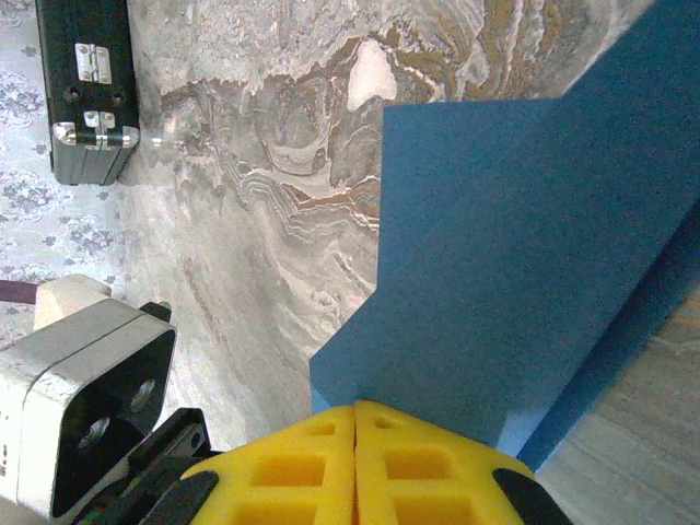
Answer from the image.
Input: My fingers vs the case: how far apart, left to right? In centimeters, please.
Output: Close to 22.5 centimeters to the left.
